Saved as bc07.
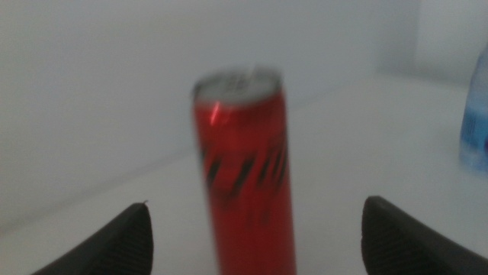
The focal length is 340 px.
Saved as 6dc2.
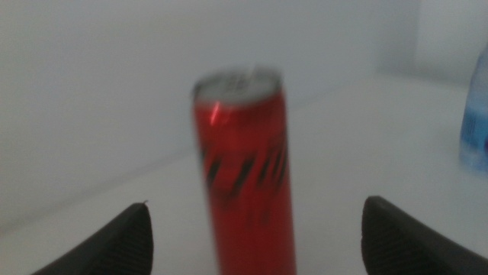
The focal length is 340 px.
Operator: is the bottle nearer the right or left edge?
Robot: right
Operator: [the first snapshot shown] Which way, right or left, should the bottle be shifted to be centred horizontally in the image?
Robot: left
